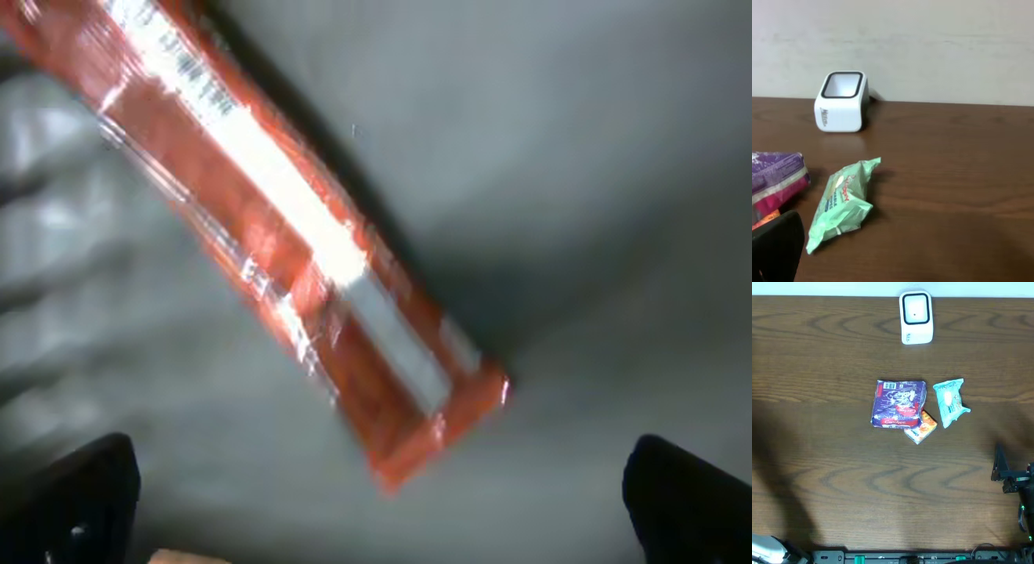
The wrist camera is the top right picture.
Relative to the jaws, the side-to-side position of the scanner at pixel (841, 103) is 156 mm left.
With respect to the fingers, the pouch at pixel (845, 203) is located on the left.
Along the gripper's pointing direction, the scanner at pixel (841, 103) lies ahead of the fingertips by 368 mm.
